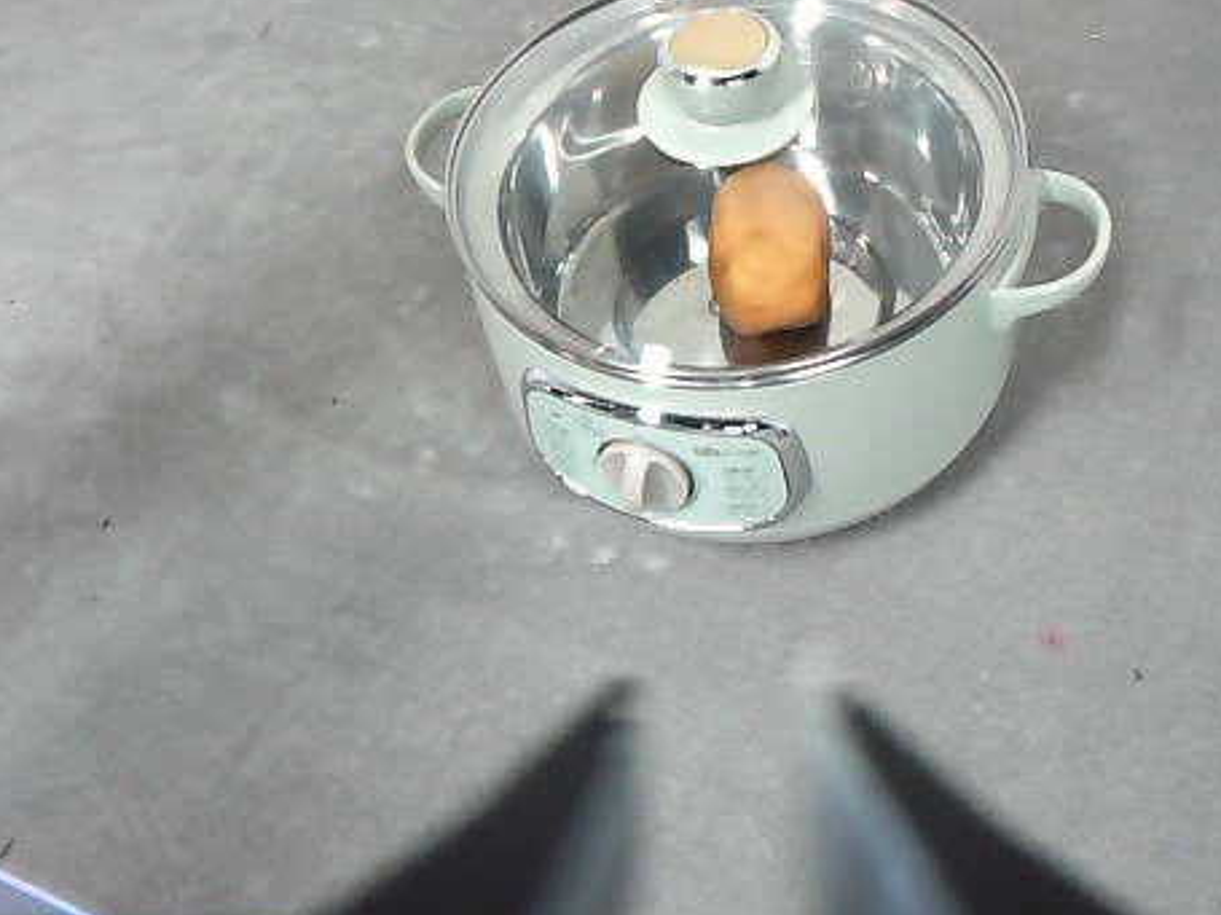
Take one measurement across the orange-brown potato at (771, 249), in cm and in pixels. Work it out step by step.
Actual span ~ 5.2 cm
Opposite edges: (709, 249), (827, 249)
Apparent span = 827 - 709 = 118 px
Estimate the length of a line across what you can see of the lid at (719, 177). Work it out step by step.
Actual span ~ 23.9 cm
Opposite edges: (449, 177), (1023, 177)
Apparent span = 1023 - 449 = 574 px
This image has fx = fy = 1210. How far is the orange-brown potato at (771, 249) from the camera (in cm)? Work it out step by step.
Depth = focal length * actual span / apparent span = 1210 * 5.2 / 118 = 53.3 cm
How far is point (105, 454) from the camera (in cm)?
61.4
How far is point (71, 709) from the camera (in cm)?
54.0
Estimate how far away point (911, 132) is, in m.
0.544
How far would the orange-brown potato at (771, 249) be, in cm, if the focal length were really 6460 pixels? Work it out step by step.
Depth = focal length * actual span / apparent span = 6460 * 5.2 / 118 = 284.7 cm
